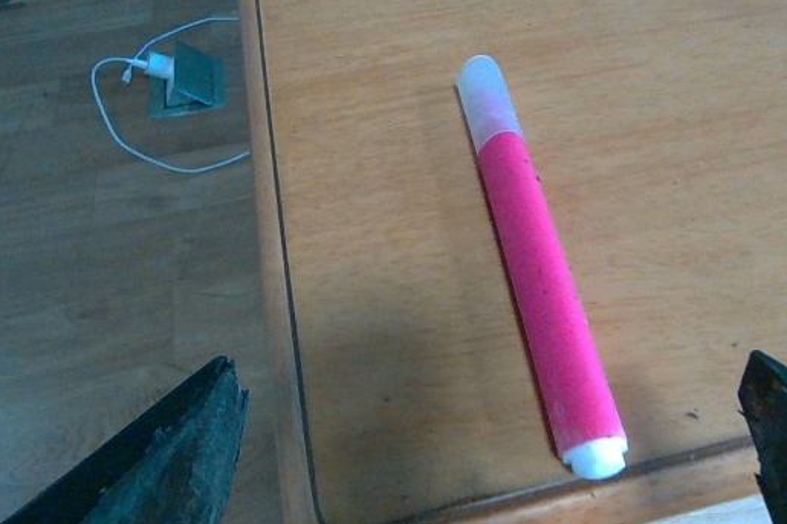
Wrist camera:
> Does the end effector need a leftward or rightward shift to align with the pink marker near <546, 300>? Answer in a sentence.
Relative to the gripper, the pink marker near <546, 300> is on the right.
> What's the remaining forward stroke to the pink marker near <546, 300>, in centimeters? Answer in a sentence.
Only counting the approach direction, the pink marker near <546, 300> is forward of the fingertip plane by 5 cm.
